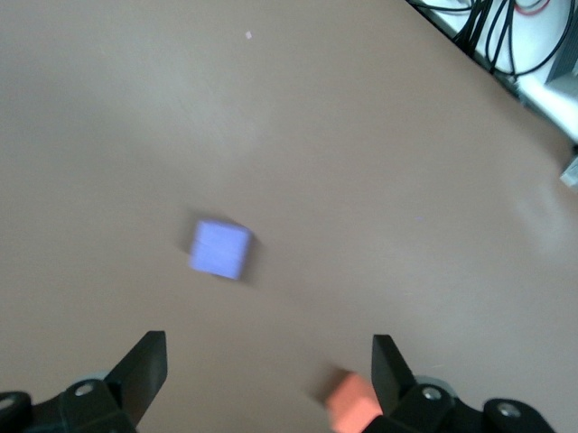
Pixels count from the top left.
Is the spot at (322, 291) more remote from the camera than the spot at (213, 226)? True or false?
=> True
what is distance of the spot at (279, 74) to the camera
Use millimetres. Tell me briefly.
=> 497 mm or so.
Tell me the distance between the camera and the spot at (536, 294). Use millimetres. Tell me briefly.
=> Approximately 524 mm.
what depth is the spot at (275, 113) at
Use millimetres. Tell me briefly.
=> Depth: 500 mm.
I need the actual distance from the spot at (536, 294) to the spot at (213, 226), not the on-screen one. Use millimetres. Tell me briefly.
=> They're about 486 mm apart.
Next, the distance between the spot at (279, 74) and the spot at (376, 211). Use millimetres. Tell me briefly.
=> About 241 mm, straight-line.
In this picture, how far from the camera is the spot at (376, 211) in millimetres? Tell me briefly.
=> 511 mm or so.
